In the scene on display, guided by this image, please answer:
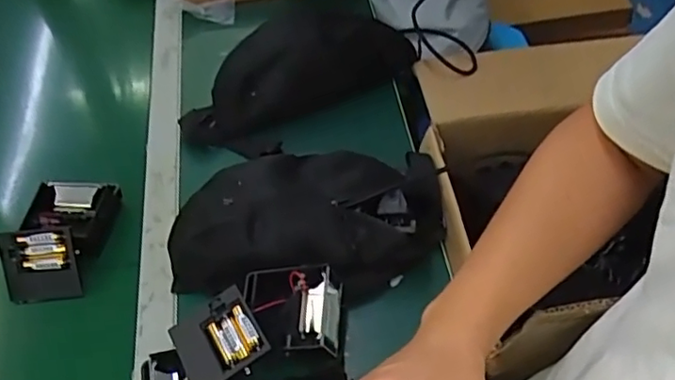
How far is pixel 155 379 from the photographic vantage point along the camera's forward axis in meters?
0.554

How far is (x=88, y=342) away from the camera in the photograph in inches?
27.27

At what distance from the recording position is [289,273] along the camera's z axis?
1.953 feet

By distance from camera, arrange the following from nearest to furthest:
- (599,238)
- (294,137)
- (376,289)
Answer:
(599,238)
(376,289)
(294,137)

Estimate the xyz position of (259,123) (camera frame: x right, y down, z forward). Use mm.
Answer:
(-101, -85, 797)

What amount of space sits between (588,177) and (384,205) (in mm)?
248

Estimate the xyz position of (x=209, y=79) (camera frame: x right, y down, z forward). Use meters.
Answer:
(-0.190, -0.161, 0.921)

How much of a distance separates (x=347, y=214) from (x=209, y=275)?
0.165 m

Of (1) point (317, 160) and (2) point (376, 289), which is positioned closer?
(2) point (376, 289)

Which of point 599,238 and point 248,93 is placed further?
point 248,93

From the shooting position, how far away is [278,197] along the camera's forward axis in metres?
0.615

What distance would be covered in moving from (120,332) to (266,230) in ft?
0.794

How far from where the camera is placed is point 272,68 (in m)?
0.791

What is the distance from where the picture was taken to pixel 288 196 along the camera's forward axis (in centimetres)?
61.7

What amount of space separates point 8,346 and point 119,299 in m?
0.124

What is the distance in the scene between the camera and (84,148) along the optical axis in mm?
1554

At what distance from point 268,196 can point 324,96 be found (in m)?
0.246

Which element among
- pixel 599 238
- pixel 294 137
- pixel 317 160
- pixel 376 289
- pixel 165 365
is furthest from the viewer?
pixel 294 137

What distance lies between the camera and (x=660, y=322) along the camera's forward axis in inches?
12.16

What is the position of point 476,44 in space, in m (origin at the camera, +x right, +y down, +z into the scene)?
(0.248, -0.255, 1.109)

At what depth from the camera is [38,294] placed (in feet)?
2.199

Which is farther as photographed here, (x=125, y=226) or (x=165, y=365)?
(x=125, y=226)

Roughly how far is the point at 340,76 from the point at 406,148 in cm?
13.7
